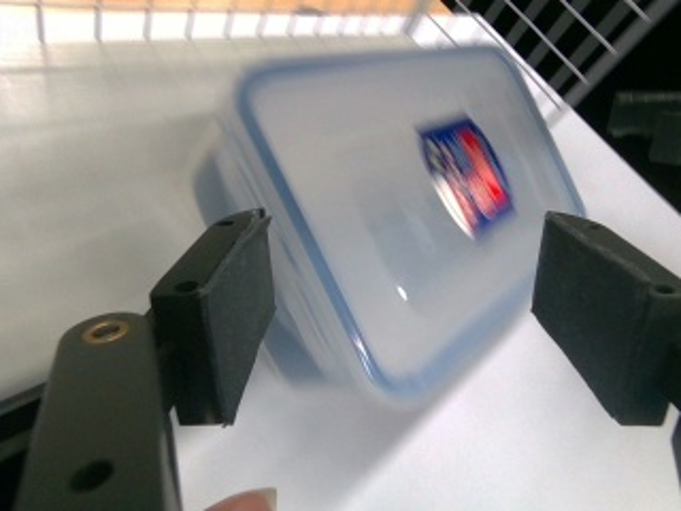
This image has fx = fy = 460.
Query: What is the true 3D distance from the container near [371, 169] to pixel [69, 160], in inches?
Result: About 5.2 inches, straight-line.
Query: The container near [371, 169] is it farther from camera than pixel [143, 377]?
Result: Yes.
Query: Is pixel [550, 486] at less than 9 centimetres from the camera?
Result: No.
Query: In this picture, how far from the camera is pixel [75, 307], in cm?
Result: 17.1 centimetres.
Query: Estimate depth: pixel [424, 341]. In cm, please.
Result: Roughly 15.8 centimetres from the viewpoint.
